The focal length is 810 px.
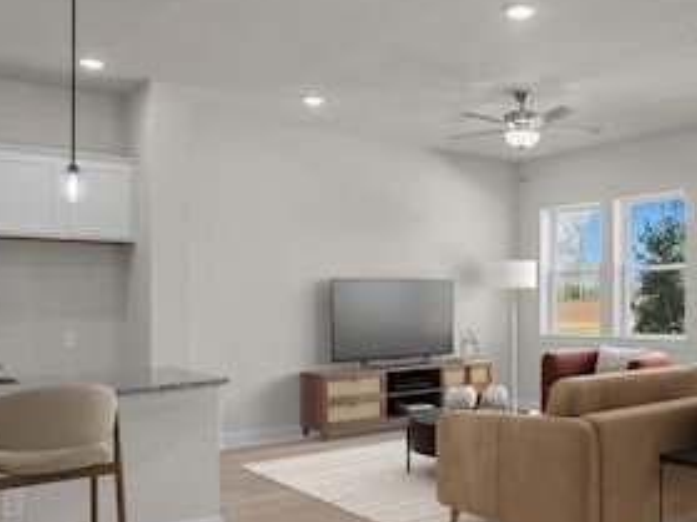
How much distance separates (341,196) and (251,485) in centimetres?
308

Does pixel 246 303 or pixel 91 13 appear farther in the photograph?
pixel 246 303

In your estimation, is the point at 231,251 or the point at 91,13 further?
the point at 231,251

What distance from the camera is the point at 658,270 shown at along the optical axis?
300 inches

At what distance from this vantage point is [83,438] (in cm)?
325

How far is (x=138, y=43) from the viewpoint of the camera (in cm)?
523

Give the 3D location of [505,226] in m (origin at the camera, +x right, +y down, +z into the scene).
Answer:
(1.76, -0.38, 8.83)

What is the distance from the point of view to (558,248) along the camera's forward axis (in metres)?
8.70

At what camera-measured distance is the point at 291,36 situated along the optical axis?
4987 millimetres

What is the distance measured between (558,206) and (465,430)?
4.81m

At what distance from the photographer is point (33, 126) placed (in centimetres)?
618

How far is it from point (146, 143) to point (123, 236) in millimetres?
698

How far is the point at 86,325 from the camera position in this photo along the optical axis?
635cm

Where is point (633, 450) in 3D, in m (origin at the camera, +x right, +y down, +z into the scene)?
(1.32, 0.88, 3.60)

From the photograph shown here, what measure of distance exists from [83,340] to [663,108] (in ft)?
16.0

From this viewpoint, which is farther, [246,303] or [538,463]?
[246,303]

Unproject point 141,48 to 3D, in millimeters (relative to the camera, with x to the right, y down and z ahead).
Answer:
(-1261, -1322, 5328)

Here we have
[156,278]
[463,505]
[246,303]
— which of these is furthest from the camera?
[246,303]

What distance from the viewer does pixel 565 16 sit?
172 inches

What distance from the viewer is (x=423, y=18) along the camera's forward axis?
14.9 ft

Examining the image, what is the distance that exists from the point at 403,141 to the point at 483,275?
1.76m

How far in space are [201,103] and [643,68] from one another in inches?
137

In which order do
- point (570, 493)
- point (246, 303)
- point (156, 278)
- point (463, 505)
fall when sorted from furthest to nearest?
point (246, 303) > point (156, 278) > point (463, 505) > point (570, 493)
